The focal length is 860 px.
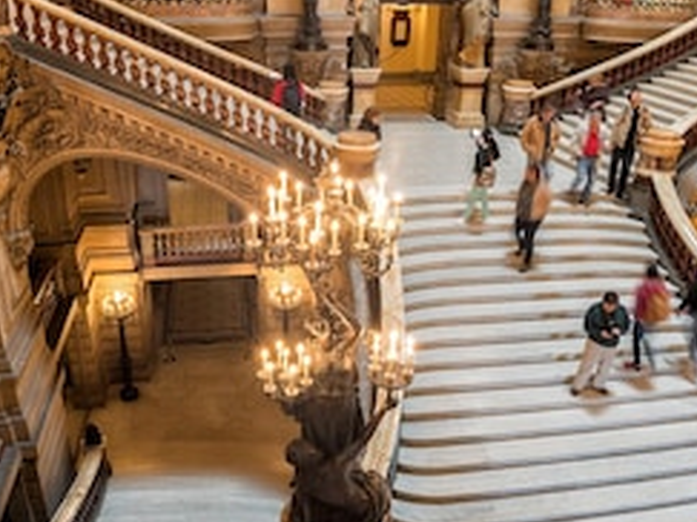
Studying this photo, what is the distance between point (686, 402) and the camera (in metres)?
9.46

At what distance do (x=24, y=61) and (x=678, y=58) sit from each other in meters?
11.4

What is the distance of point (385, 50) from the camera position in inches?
775

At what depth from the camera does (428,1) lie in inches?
568

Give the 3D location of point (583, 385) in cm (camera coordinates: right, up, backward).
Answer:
(247, -132, -931)

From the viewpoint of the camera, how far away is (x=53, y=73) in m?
10.2

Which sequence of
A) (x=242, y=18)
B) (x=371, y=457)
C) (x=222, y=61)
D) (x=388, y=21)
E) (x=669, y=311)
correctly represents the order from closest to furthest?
(x=371, y=457) → (x=669, y=311) → (x=222, y=61) → (x=242, y=18) → (x=388, y=21)

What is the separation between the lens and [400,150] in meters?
13.7

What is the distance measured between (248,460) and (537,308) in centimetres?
527

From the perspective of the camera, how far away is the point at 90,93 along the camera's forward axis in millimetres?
10321

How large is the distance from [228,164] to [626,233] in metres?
5.27

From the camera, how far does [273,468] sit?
12.7m

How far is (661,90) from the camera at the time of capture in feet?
48.9

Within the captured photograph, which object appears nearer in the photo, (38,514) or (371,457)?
(371,457)

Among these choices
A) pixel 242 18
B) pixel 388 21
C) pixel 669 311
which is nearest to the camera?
pixel 669 311

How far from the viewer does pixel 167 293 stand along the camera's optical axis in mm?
17329

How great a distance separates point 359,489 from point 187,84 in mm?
5975

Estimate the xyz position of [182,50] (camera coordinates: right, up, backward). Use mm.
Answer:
(-2539, 3194, -12836)

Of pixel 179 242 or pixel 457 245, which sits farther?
pixel 179 242

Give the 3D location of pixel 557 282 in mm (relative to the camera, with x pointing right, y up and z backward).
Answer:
(2510, -254, -10588)

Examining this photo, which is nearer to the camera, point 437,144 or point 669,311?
point 669,311

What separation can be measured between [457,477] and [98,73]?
6.32 metres

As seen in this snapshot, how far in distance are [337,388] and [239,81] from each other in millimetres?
7399
